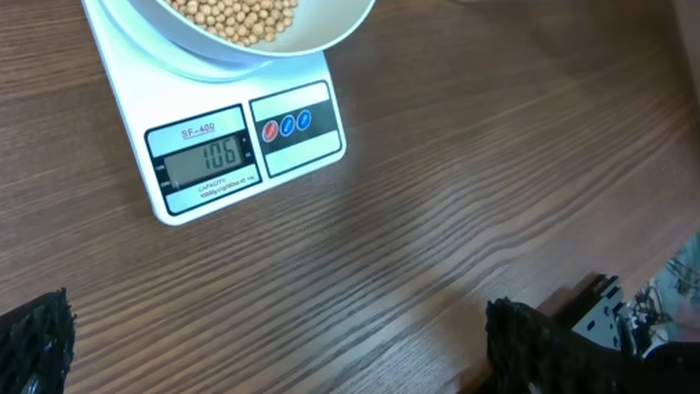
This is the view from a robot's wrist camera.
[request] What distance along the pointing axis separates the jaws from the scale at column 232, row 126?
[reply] 204 millimeters
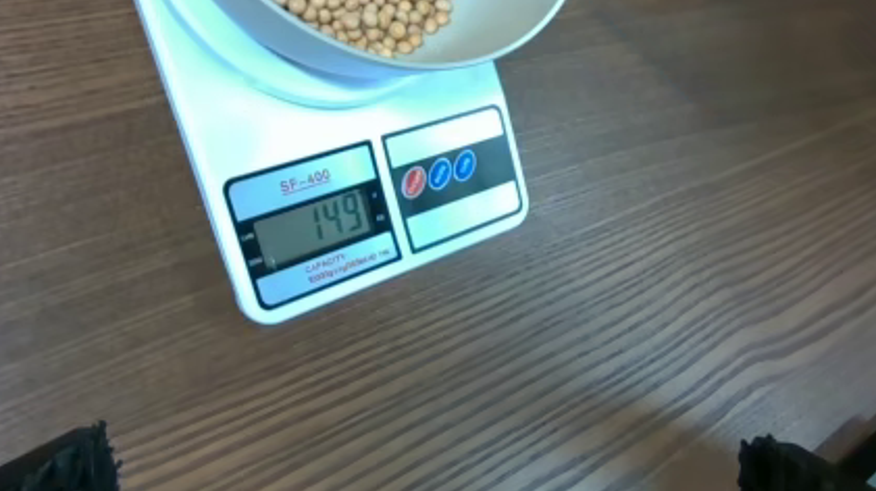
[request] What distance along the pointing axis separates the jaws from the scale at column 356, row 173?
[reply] 204 millimeters
